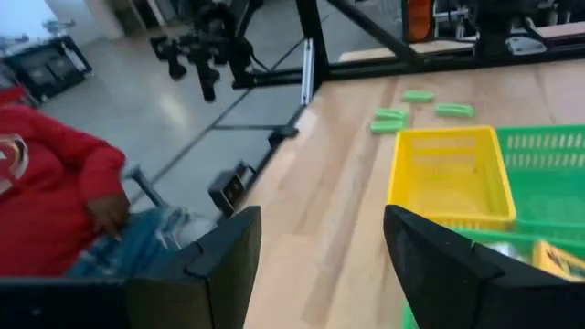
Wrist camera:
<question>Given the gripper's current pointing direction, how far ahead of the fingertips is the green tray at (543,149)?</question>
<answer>23.9 centimeters.</answer>
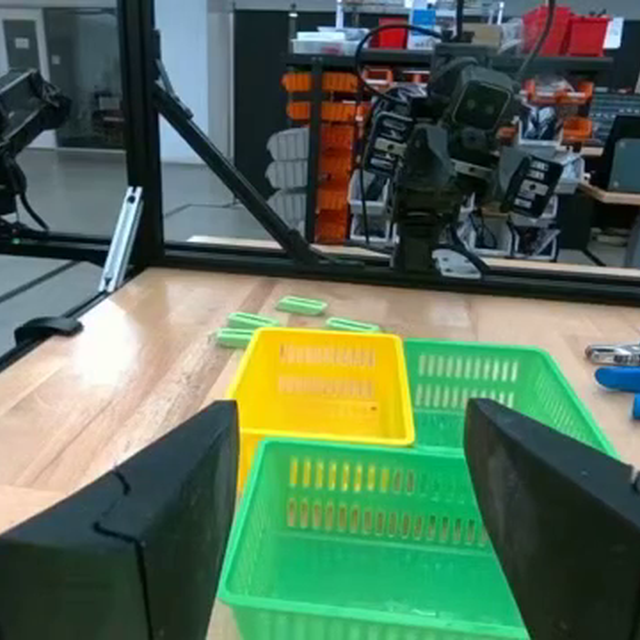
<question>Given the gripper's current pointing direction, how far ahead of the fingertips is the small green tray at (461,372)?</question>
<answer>31.0 centimeters.</answer>
